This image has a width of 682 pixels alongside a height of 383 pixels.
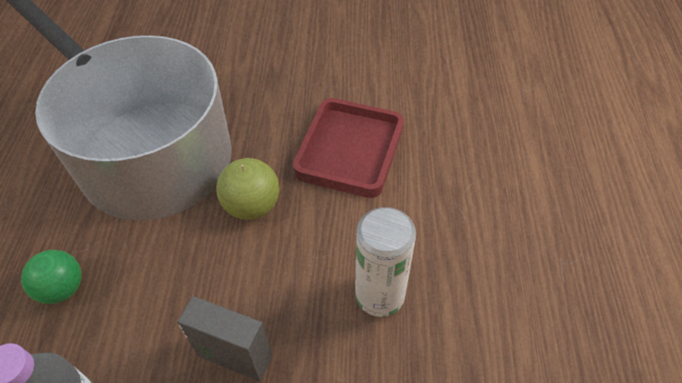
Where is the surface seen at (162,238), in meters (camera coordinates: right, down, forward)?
(-0.208, 0.054, 0.661)

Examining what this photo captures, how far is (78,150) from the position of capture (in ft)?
2.360

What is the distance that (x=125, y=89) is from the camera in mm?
750

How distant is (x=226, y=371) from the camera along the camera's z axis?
56.7 cm

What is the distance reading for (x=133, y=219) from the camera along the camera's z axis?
2.219 feet

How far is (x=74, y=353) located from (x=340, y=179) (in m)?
0.342

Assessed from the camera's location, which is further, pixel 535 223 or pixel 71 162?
pixel 535 223

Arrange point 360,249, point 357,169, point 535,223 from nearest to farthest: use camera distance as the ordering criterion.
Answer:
point 360,249 < point 535,223 < point 357,169

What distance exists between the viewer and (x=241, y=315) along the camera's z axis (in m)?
0.509

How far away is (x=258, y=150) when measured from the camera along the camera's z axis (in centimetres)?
73.9

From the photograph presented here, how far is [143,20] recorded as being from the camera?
90.2cm

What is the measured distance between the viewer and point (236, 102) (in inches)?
31.15

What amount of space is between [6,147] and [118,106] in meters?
0.153

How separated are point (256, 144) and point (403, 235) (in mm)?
310

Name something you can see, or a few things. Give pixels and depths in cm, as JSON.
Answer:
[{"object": "box", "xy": [226, 338], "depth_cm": 49.7}, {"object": "tray", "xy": [349, 147], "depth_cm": 73.6}, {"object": "pot", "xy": [133, 119], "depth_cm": 76.8}, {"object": "ball", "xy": [51, 276], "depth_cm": 57.6}]

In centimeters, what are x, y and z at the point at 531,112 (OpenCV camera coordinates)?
(25.9, -10.7, 77.3)

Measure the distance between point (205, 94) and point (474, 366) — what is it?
46.7cm

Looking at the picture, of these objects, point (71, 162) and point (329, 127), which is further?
point (329, 127)
